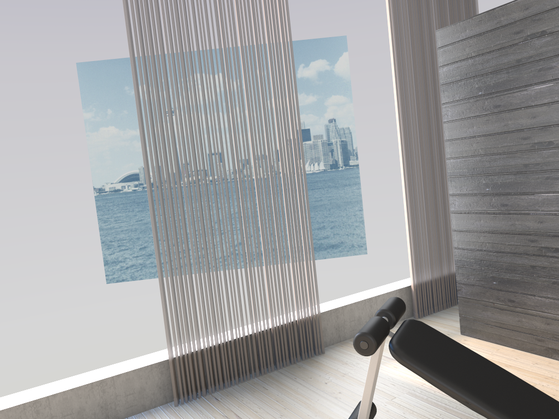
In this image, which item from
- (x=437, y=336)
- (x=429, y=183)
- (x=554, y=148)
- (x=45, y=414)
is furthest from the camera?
(x=429, y=183)

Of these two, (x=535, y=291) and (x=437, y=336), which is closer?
(x=437, y=336)

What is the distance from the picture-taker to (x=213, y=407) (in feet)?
9.08

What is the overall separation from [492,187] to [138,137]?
31.1 metres

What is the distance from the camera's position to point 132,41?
8.91ft

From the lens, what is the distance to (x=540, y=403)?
1604 mm

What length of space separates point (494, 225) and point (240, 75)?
6.21 ft

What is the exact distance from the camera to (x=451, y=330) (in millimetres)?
3579

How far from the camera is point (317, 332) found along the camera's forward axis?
11.1ft

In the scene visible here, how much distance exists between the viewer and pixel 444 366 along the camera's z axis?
1595 millimetres

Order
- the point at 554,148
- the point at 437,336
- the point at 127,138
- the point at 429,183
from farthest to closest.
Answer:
1. the point at 127,138
2. the point at 429,183
3. the point at 554,148
4. the point at 437,336

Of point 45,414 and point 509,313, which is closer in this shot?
point 45,414

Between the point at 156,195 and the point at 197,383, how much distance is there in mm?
1153

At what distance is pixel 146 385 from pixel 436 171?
9.00 ft

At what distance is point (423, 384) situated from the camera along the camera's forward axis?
2776 millimetres

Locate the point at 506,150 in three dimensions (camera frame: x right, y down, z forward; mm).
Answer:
(1402, -363, 2992)

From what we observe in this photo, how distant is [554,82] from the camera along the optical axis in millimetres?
2696

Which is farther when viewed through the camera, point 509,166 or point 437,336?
point 509,166

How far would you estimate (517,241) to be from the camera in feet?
9.88

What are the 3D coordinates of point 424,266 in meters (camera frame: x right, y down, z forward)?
(1.19, 0.46, 3.94)

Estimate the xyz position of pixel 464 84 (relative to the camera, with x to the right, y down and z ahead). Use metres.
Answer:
(1.22, -0.82, 3.18)

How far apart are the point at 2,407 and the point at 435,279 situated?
3159mm

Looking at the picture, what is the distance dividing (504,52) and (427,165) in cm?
119
